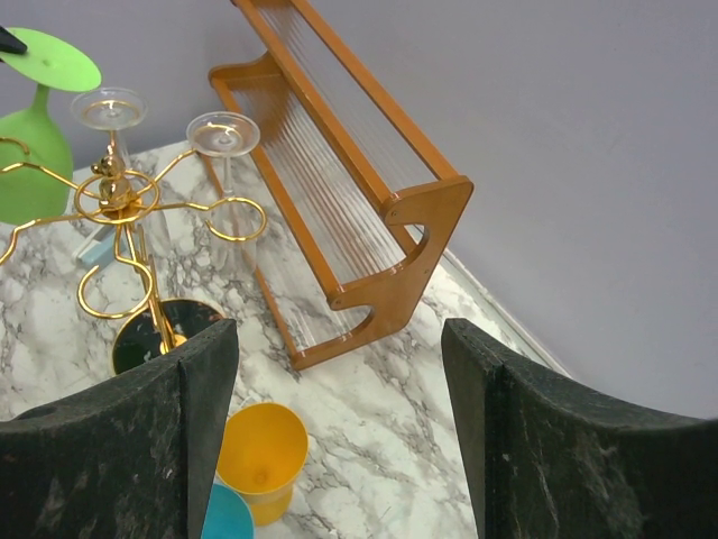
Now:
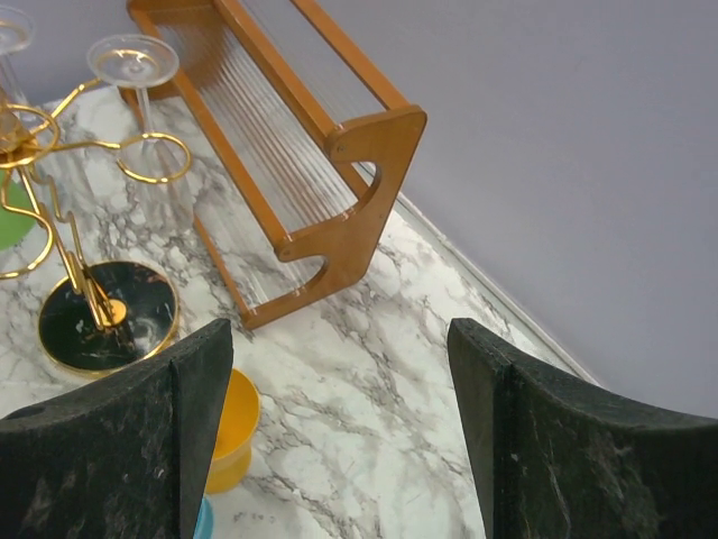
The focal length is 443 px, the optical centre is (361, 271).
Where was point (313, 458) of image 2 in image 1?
[351, 500]
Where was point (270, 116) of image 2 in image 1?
[325, 170]
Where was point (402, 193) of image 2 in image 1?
[447, 249]
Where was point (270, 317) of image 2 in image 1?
[317, 359]
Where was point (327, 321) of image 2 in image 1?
[369, 367]
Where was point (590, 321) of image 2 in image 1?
[631, 383]
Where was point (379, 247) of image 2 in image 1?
[422, 298]
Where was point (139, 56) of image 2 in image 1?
[228, 130]
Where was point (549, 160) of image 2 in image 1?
[590, 224]
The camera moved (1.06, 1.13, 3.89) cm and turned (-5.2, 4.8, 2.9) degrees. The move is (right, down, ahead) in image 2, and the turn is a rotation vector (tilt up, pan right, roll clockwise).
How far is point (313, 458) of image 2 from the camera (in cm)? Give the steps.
Same point in image 1: (351, 500)
Lens distortion: small
Corrected for the turn = (351, 500) rotated by (5.2, -4.8, -2.9) degrees = (325, 453)
Disparity in x = 325 − 313 = 12 px
Pixels from centre = 325 − 361 = -36 px
Depth = (focal length × move right − pixels from centre × move ahead) ÷ disparity = (443 × 1.06 − (-36) × 3.89) ÷ 12 = (469.58 − (-140.04)) ÷ 12 = 609.62 ÷ 12 = 50.8 cm
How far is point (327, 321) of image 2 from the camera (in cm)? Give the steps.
Same point in image 1: (369, 367)
Lens distortion: small
Corrected for the turn = (369, 367) rotated by (5.2, -4.8, -2.9) degrees = (336, 326)
Disparity in x = 336 − 327 = 9 px, too small to triangulate
Depth ≈ 61.2 cm
